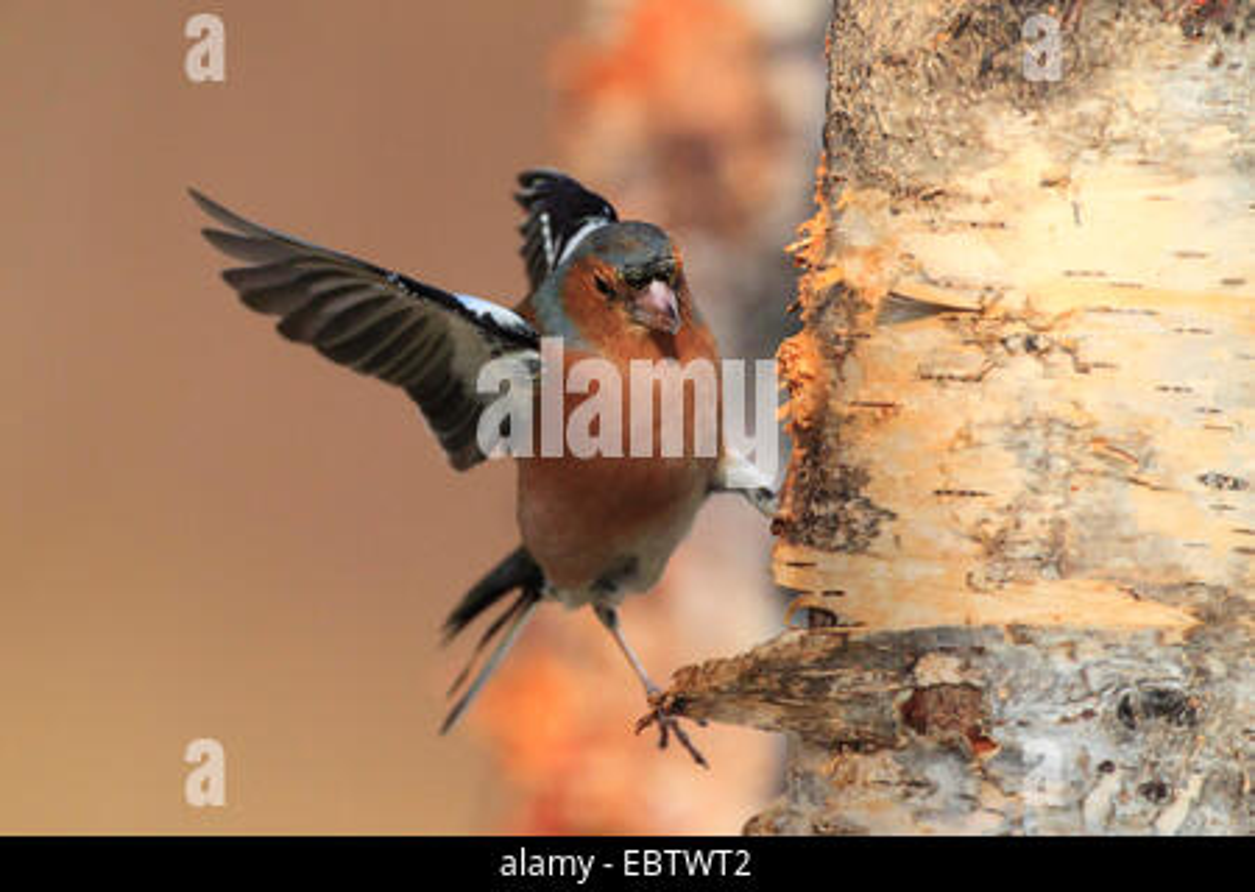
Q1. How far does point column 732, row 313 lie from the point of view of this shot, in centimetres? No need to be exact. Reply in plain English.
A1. Estimated at 66 centimetres.

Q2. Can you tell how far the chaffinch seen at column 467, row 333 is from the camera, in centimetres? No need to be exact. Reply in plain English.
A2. Around 55 centimetres.

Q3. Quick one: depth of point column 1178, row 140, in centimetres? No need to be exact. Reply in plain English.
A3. Roughly 44 centimetres.

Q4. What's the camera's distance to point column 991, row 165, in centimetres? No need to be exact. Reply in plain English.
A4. The depth is 45 centimetres.

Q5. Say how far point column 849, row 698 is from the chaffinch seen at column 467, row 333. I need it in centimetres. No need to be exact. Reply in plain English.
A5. Straight line: 16 centimetres.

